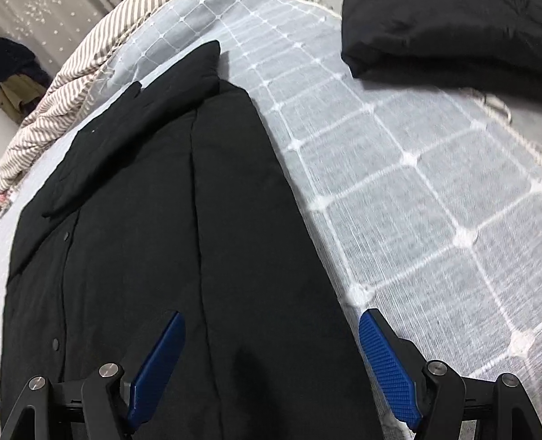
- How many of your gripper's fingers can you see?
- Two fingers
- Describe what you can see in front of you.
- A black garment is spread out on a pale cover with a white grid pattern, with more dark fabric at the top right. A striped cloth lies beyond it at the top left, and part of a person shows at the left edge. My two gripper fingers are visible at the bottom of the view.
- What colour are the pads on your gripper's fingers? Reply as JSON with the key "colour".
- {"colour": "blue"}
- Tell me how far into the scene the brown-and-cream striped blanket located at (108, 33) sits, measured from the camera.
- 61.5 centimetres
